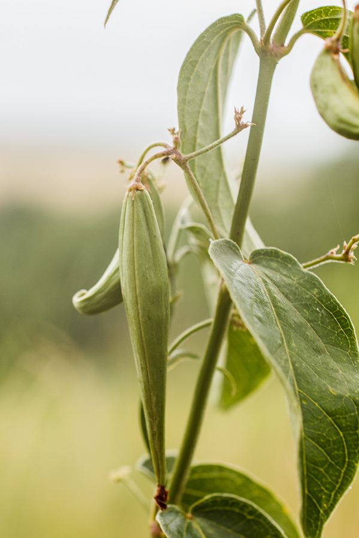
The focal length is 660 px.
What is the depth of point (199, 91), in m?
0.124
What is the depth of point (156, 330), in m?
0.112
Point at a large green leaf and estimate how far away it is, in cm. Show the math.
Pixel: (209, 109)
Edge pixels: (213, 23), (218, 228)
Size in pixels = sqrt((218 - 213)**2 + (228 - 23)**2) = 205 px
Actual size ~ 3.9 cm
Distance = focal length * actual size / size in pixels = 660 * 3.9 / 205 = 12.6 cm
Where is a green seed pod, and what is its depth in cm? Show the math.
Pixel: (148, 315)
Edge pixels: (133, 183), (162, 509)
Size in pixels = sqrt((162 - 133)**2 + (509 - 183)**2) = 327 px
Actual size ~ 5.5 cm
Distance = focal length * actual size / size in pixels = 660 * 5.5 / 327 = 11.1 cm
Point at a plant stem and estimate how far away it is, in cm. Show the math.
Pixel: (222, 295)
Edge pixels: (178, 501), (273, 59)
Size in pixels = sqrt((273 - 178)**2 + (501 - 59)**2) = 452 px
Actual size ~ 8.5 cm
Distance = focal length * actual size / size in pixels = 660 * 8.5 / 452 = 12.4 cm
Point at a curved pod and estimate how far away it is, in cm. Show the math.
Pixel: (101, 292)
Edge pixels: (82, 313), (118, 249)
Size in pixels = sqrt((118 - 82)**2 + (313 - 249)**2) = 73 px
Actual size ~ 1.3 cm
Distance = focal length * actual size / size in pixels = 660 * 1.3 / 73 = 11.8 cm
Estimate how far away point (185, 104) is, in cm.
12.1
